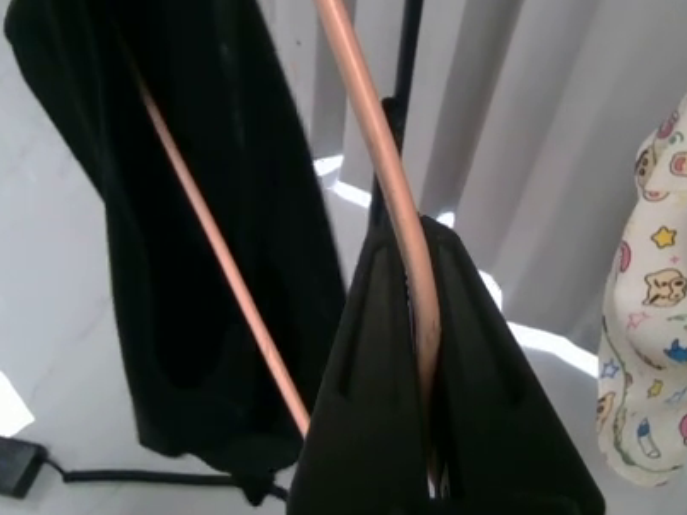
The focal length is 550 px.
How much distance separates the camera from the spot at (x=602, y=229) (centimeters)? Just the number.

110.2

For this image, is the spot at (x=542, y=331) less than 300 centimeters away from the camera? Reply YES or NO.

YES

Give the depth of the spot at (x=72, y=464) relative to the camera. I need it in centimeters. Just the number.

110.5

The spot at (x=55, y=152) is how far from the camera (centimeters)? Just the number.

158.2

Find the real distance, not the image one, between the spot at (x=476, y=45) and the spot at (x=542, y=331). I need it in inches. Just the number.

27.1

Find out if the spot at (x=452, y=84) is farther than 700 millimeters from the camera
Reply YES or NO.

YES

